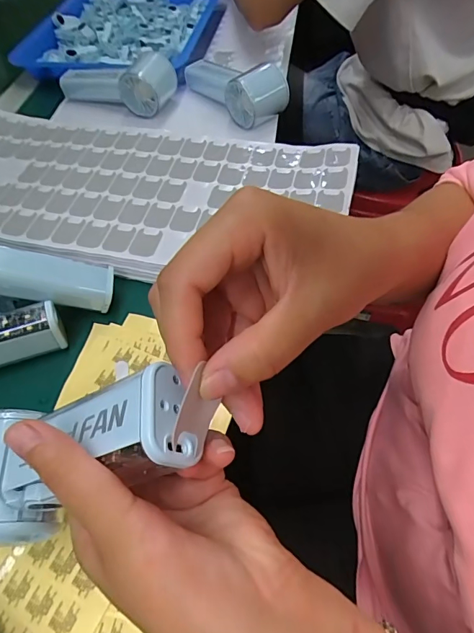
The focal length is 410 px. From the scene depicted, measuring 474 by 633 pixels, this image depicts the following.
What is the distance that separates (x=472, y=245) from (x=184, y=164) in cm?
31.1

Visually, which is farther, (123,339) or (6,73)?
(6,73)

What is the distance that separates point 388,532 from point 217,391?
9.68 inches

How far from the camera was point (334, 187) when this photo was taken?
1.290 ft

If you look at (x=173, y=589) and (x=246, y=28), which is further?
(x=246, y=28)

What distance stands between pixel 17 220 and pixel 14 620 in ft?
1.085

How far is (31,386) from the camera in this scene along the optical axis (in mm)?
322

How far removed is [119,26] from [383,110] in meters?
0.464

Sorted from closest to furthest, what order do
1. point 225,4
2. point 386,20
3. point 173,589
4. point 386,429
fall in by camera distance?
point 173,589 < point 386,429 < point 386,20 < point 225,4

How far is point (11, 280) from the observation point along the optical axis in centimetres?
31.6

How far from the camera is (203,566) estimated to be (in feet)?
0.463

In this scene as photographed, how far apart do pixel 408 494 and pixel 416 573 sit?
0.052 m

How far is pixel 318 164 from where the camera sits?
0.419m

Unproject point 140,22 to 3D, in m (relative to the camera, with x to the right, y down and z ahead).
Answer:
(-0.160, -0.483, 0.676)

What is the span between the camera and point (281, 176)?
0.418 meters

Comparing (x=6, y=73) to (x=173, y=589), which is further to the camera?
(x=6, y=73)

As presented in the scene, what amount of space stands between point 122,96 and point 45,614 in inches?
21.30

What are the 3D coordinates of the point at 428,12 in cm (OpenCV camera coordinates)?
(25.5, -40.3, 54.5)

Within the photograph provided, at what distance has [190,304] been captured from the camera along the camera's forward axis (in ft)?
0.492

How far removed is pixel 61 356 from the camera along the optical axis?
335mm

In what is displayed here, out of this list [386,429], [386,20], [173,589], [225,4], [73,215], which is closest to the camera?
[173,589]

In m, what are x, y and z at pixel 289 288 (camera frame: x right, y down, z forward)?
(0.021, -0.011, 0.164)

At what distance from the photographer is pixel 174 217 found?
39.3 cm
